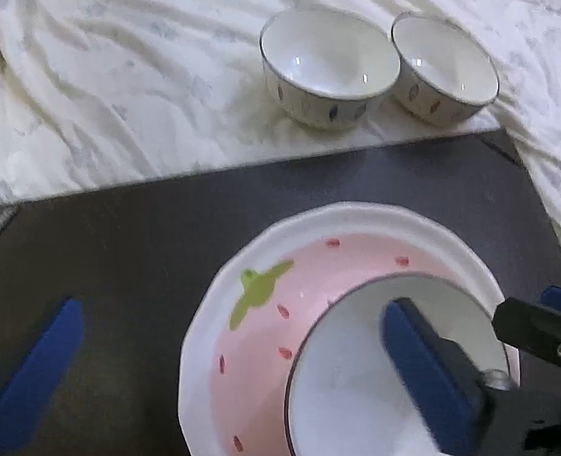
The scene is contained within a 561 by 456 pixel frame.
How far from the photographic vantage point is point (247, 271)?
0.654 feet

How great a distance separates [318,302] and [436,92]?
0.620ft

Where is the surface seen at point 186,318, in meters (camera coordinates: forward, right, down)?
(0.224, -0.057, 0.057)

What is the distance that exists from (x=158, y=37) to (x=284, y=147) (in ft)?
0.549

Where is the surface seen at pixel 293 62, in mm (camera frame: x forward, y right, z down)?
(311, 14, -144)

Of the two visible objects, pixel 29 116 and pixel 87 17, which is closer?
pixel 29 116

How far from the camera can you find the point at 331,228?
8.61 inches

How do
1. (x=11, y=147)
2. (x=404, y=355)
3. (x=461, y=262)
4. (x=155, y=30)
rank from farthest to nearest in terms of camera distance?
(x=155, y=30), (x=11, y=147), (x=461, y=262), (x=404, y=355)

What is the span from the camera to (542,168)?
31.4cm

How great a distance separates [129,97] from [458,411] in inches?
12.08

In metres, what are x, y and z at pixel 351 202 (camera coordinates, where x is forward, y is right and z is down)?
(0.275, 0.052, -0.018)

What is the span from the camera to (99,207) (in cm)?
24.3

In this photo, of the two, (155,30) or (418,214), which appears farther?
(155,30)

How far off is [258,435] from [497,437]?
151 mm

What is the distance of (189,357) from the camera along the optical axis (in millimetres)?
172

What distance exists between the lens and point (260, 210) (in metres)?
0.262

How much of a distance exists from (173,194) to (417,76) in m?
0.210

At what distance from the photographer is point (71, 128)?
26.3 centimetres

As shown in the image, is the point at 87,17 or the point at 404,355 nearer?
the point at 404,355

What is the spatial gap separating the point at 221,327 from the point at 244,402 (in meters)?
0.044

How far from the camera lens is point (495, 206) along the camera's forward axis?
11.57 inches

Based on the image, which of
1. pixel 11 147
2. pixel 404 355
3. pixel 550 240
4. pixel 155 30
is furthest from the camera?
pixel 155 30

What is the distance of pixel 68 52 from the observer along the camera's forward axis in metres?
0.289
